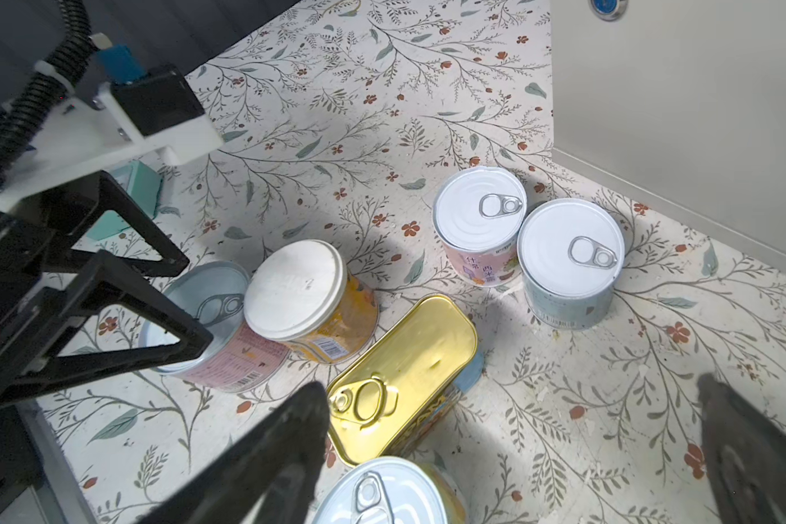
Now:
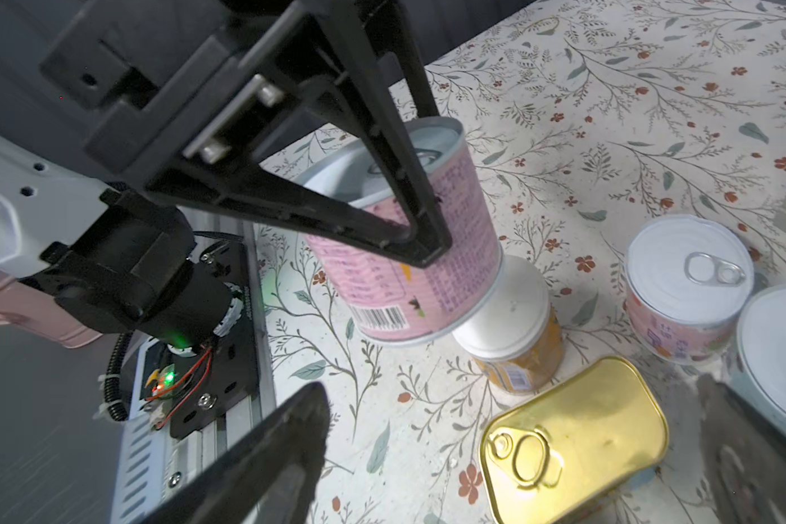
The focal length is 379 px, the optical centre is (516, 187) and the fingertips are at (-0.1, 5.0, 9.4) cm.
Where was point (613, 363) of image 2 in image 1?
[431, 301]
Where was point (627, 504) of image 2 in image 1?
[463, 405]
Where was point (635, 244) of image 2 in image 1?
[440, 199]
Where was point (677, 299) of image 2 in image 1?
[476, 235]
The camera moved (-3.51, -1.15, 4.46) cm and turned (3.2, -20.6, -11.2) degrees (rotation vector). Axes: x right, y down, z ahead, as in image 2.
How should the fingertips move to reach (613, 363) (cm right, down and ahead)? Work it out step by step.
Match in image 1: (431, 301)
Lens distortion: small
Without the rotation = (431, 301) rotated by (-3.2, 20.6, 11.2) degrees = (545, 316)
Parallax in x = 545 - 613 = -68 px
Pixels from centre = 545 - 516 = 29 px
Depth = (focal length * move right - pixels from centre * move ahead) / parallax = (379 * (-3.51) - 29 * 4.46) / (-68) = (-1330.29 - 129.34) / (-68) = -1459.63 / (-68) = 21.5 cm
Right of the camera ~ 5.5 cm
Down from the camera ~ 9.4 cm
Offset = (right, down, depth) - fingertips = (5.5, 9.4, 21.5) - (-0.1, 5.0, 9.4) = (5.6, 4.4, 12.1) cm
Would the fingertips close on that exact spot? no
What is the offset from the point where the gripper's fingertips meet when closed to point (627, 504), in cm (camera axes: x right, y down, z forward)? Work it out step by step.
Match in image 1: (463, 405)
Lens distortion: small
Without the rotation = (463, 405) rotated by (-3.2, 20.6, 11.2) degrees = (555, 431)
Parallax in y = 431 - 504 = -73 px
Pixels from centre = 431 - 187 = 244 px
Depth = (focal length * move down - pixels from centre * move ahead) / parallax = (379 * (-1.15) - 244 * 4.46) / (-73) = (-435.85 - 1088.24) / (-73) = -1524.09 / (-73) = 20.9 cm
Right of the camera ~ 6.2 cm
Down from the camera ~ 16.4 cm
Offset = (right, down, depth) - fingertips = (6.2, 16.4, 20.9) - (-0.1, 5.0, 9.4) = (6.3, 11.4, 11.5) cm
Would the fingertips close on that exact spot? no
